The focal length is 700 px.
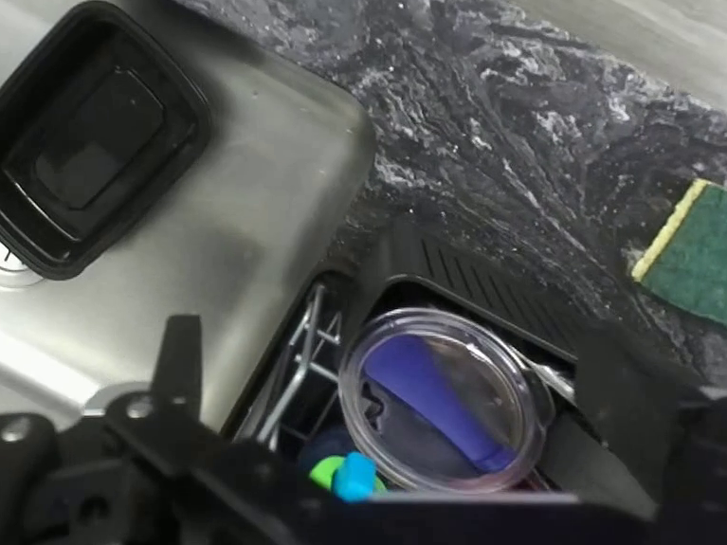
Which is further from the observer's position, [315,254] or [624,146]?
[315,254]

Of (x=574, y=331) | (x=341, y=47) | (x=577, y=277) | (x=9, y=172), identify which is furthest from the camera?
(x=9, y=172)

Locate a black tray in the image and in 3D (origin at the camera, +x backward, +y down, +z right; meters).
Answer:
(85, 139), at (-0.599, -0.120, -0.250)

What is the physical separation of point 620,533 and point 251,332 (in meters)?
0.565

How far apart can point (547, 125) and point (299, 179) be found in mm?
236

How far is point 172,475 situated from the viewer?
3.73 inches

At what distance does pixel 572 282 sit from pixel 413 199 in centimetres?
11.4

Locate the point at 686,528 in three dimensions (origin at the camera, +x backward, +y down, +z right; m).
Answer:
(-0.086, 0.029, 0.036)

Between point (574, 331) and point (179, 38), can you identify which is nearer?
point (574, 331)

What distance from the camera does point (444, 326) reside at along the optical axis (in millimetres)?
331

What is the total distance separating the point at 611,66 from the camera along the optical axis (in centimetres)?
42.9

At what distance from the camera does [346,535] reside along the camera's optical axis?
80 mm

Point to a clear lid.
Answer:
(441, 401)

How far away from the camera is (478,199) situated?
0.455 meters

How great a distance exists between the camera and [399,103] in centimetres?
44.0

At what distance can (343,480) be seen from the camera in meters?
0.277

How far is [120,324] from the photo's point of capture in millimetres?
655

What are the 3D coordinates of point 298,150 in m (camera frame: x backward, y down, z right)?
(-0.599, -0.106, -0.057)

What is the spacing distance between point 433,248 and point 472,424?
104 mm
